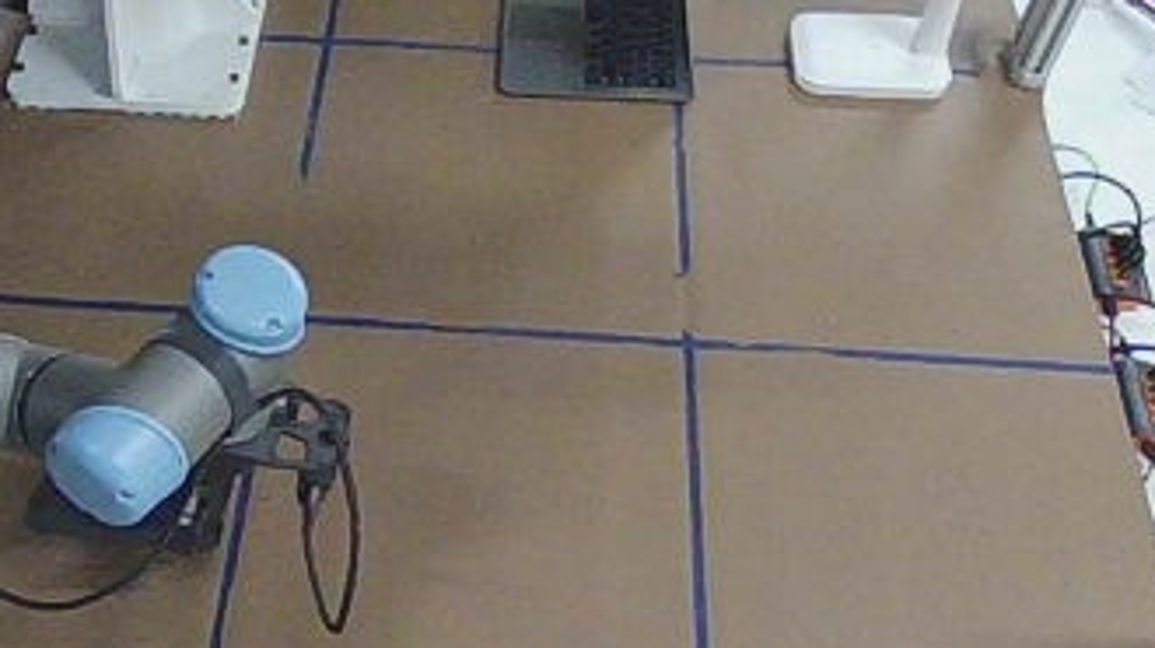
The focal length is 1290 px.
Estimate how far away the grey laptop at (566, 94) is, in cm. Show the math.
Endpoints: (502, 92), (631, 96)
Real size: about 14.5 cm
Apparent size = sqrt((631 - 502)^2 + (96 - 92)^2) = 129 px
Distance = focal length * real size / apparent size = 1290 * 14.5 / 129 = 145.0 cm
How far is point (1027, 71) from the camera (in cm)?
141.8
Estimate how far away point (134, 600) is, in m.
1.08
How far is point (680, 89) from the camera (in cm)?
143.6
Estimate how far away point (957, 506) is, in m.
1.14
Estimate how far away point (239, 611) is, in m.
1.08
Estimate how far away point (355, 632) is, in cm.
106.9
